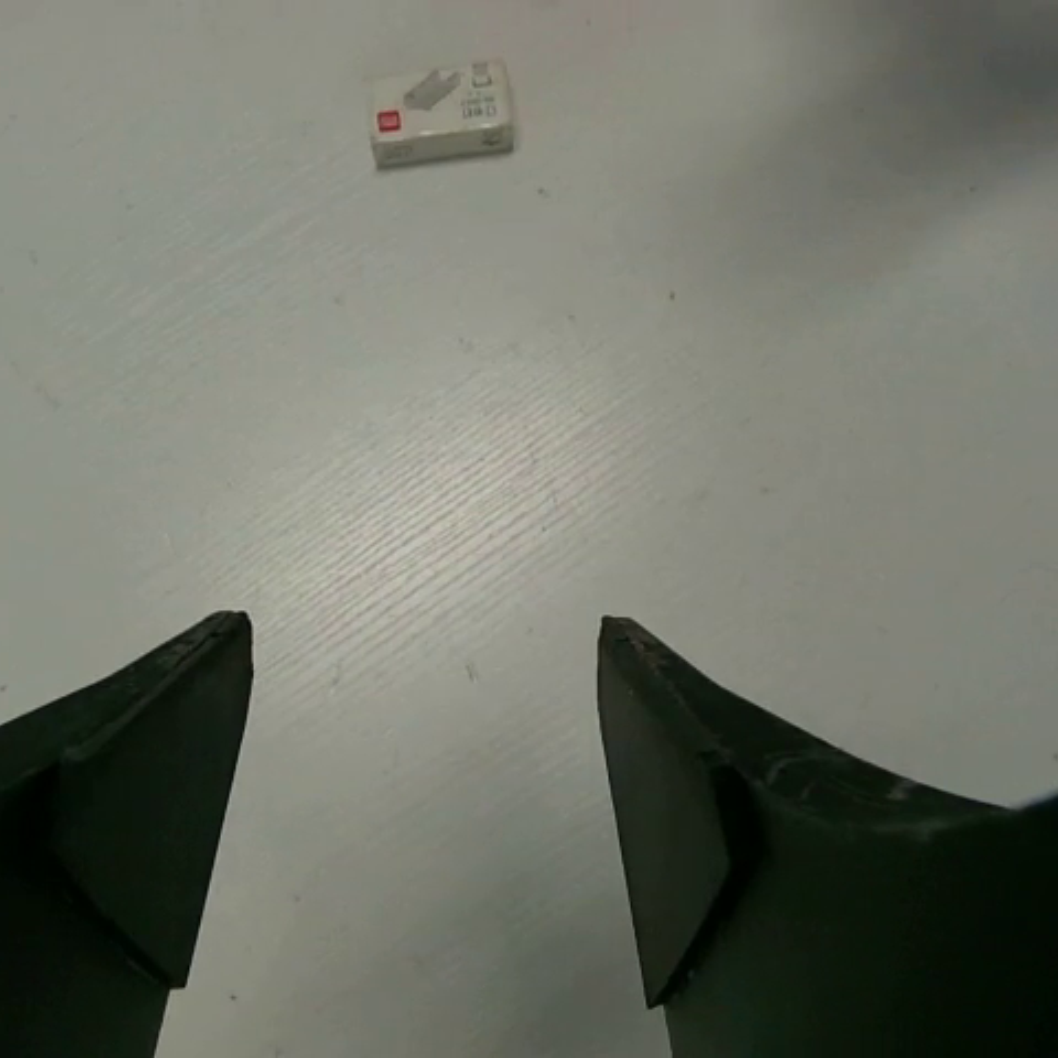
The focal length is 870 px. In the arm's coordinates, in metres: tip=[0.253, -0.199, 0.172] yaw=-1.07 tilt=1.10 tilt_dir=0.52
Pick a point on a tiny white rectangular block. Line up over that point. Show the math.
Tiny white rectangular block: at (450, 111)
Spot straight below the gripper: (452, 683)
Gap right in the picture: about 0.000 m
Gap up in the picture: about 0.216 m
Picture right, in the arm's axes = (cos(yaw), sin(yaw)) = (cos(-1.07), sin(-1.07)) = (0.480, -0.877)
Picture up, in the arm's axes = (-sin(yaw), cos(yaw)) = (0.877, 0.480)
Move = gap right * picture right + gap up * picture up = 0.000 * (0.480, -0.877) + 0.216 * (0.877, 0.480) = (0.189, 0.104) m
Goal = tip + move = (0.253, -0.199) + (0.189, 0.104) = (0.442, -0.095) m
Length of the move = sqrt(0.189^2 + 0.104^2) = 0.216 m
Lined up already (within 0.02 m)? 0.216 >= 0.02, so no
